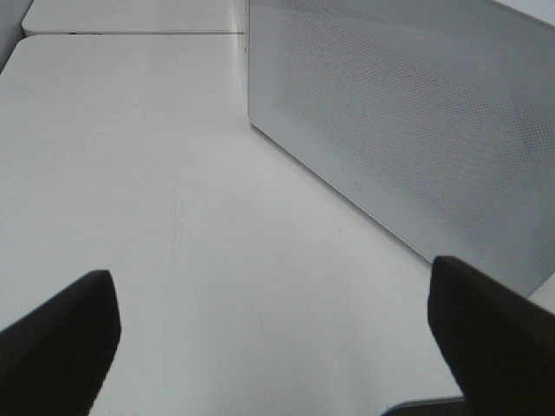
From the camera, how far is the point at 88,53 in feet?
2.134

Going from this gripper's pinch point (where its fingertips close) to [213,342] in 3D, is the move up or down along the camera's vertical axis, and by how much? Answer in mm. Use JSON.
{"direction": "down", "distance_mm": 99}

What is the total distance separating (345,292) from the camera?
1.315 feet

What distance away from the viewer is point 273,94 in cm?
47.0

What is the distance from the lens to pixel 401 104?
0.341 metres

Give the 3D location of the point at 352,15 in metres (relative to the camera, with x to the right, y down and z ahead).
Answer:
(0.059, -0.135, 0.334)

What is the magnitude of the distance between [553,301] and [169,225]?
1.240 feet

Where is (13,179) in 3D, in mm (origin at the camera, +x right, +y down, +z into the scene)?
(-293, -10, 483)

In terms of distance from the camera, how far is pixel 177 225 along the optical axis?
446mm

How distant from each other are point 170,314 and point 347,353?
0.158 m

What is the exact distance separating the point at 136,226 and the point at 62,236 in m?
0.071

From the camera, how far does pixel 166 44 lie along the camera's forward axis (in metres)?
0.671

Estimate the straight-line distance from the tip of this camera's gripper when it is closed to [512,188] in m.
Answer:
0.246

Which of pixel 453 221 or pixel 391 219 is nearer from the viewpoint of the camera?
pixel 453 221

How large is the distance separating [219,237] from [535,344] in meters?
0.376

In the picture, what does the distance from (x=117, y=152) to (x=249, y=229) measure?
0.196 metres

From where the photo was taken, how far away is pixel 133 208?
459mm

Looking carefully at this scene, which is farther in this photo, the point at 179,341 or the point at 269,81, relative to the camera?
the point at 269,81

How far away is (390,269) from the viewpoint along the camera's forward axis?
419 millimetres

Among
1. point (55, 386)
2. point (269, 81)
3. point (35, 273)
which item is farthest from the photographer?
point (269, 81)

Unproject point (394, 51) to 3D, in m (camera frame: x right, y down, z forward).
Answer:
(0.088, -0.103, 0.321)

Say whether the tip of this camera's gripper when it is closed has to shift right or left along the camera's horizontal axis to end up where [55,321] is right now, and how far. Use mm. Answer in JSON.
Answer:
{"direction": "left", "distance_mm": 46}

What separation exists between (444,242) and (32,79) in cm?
57.5

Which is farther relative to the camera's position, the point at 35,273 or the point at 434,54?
the point at 35,273

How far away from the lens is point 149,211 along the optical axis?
45.7 centimetres

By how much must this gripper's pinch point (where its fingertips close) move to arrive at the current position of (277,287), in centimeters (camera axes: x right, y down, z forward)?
(0.2, 6.1, 28.1)

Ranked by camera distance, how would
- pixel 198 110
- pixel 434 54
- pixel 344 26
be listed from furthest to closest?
pixel 198 110
pixel 344 26
pixel 434 54
